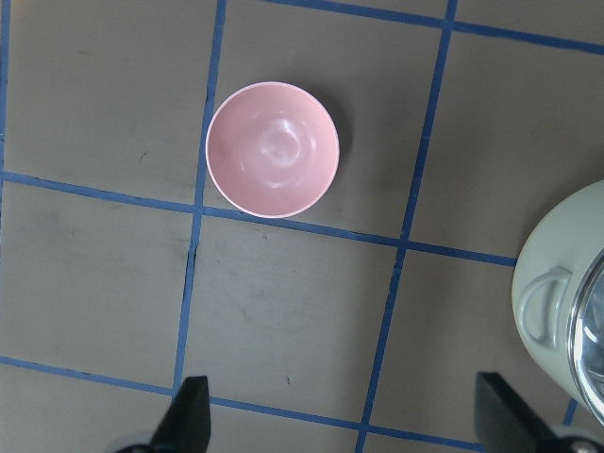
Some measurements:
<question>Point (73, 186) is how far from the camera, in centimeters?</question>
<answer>Somewhere near 50.7 centimeters.</answer>
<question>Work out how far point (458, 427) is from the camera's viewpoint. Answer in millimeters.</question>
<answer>Approximately 534 millimeters.</answer>
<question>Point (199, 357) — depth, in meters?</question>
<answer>About 0.538 meters from the camera.</answer>
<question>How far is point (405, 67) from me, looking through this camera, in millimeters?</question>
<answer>That's 462 millimeters.</answer>
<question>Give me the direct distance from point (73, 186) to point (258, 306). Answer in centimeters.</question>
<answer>approx 25.7 centimeters</answer>
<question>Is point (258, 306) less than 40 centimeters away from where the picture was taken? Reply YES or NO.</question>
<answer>NO</answer>
